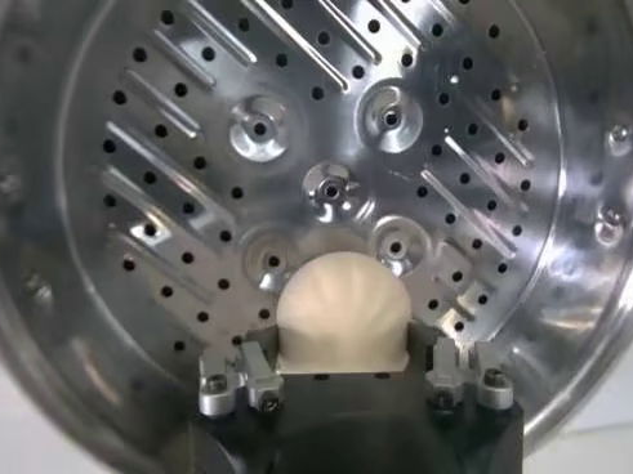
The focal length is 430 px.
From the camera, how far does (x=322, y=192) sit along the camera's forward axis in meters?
0.24

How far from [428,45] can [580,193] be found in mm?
122

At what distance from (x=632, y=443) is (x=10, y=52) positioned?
0.69 metres

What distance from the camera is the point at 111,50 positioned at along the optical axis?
208 mm

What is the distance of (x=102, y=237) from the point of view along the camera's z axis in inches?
8.87

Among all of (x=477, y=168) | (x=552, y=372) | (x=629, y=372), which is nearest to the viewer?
(x=552, y=372)

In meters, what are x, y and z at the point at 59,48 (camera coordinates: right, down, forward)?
(-0.112, -0.083, 0.190)

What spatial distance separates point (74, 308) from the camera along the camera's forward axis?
206 mm

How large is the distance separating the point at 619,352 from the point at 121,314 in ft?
0.84

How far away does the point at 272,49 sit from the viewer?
21.9 centimetres

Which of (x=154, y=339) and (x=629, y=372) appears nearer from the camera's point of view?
(x=154, y=339)

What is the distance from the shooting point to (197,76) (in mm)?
217

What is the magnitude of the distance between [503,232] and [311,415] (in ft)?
0.57

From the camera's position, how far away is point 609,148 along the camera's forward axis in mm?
219

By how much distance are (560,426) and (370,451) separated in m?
0.14

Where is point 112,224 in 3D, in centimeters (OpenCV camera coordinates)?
(-10.7, -0.6, 22.6)

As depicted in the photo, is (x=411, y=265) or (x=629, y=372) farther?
(x=629, y=372)

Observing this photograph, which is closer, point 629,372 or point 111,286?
point 111,286

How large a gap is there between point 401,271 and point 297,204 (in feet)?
0.24

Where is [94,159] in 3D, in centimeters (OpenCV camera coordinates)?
(-11.1, -3.9, 21.7)

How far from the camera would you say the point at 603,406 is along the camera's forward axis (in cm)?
48.5

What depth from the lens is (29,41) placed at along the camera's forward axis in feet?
0.56

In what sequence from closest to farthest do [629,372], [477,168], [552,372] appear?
[552,372] → [477,168] → [629,372]
